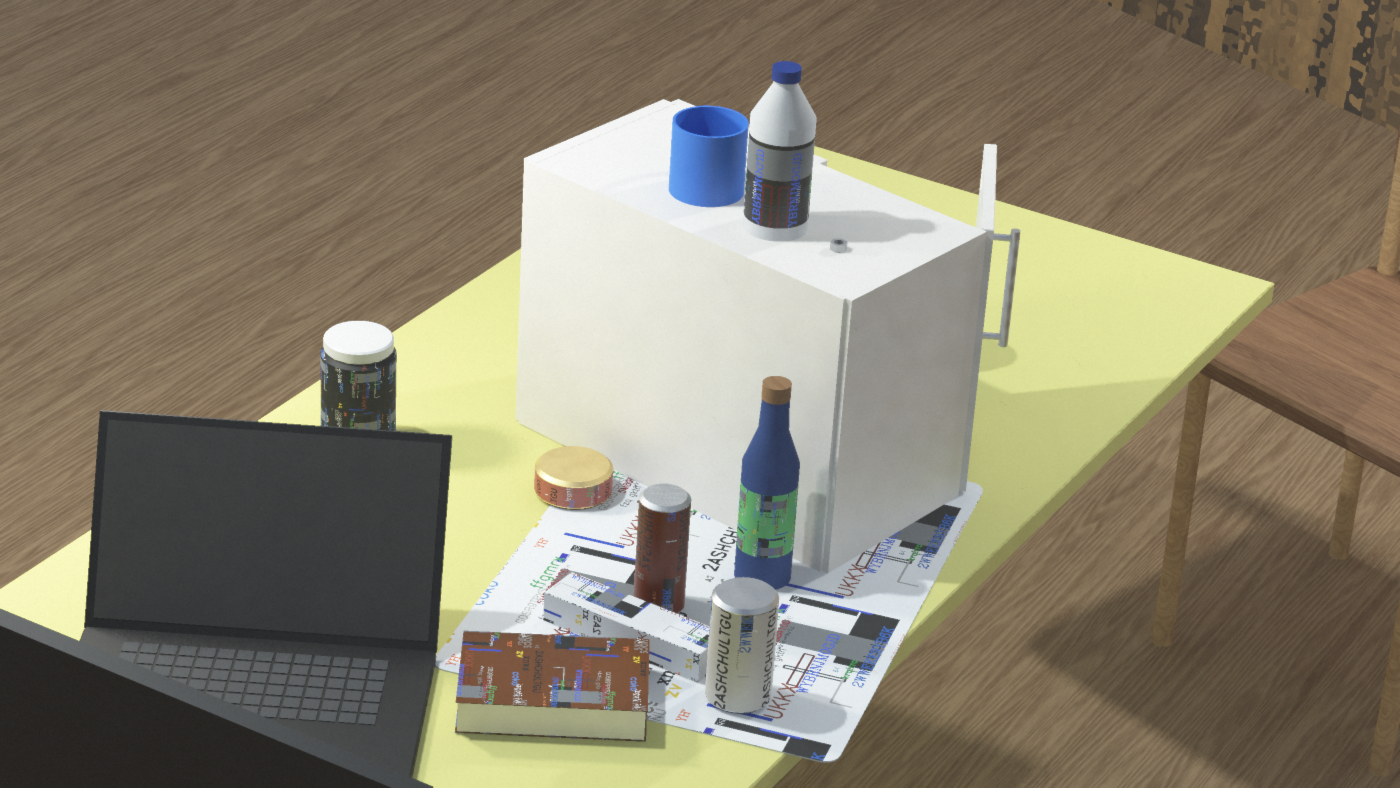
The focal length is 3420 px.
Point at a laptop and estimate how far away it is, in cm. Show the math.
Location: (275, 569)
Edges: (88, 575), (439, 606)
Apparent size = sqrt((439 - 88)^2 + (606 - 575)^2) = 352 px
True size ≈ 35.2 cm
Depth = focal length * true size / apparent size = 3420 * 35.2 / 352 = 342.0 cm
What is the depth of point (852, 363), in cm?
347.7
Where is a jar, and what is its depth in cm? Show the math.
Location: (358, 377)
Edges: (321, 374), (396, 376)
Apparent size = sqrt((396 - 321)^2 + (376 - 374)^2) = 75 px
True size ≈ 8.1 cm
Depth = focal length * true size / apparent size = 3420 * 8.1 / 75 = 369.4 cm
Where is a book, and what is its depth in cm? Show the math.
Location: (553, 686)
Edges: (458, 681), (647, 690)
Apparent size = sqrt((647 - 458)^2 + (690 - 681)^2) = 189 px
True size ≈ 18.3 cm
Depth = focal length * true size / apparent size = 3420 * 18.3 / 189 = 331.1 cm
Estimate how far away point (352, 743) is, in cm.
325.4
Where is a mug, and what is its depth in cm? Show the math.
Location: (708, 156)
Edges: (670, 154), (745, 158)
Apparent size = sqrt((745 - 670)^2 + (158 - 154)^2) = 75 px
True size ≈ 7.9 cm
Depth = focal length * true size / apparent size = 3420 * 7.9 / 75 = 360.2 cm
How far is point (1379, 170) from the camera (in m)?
6.086
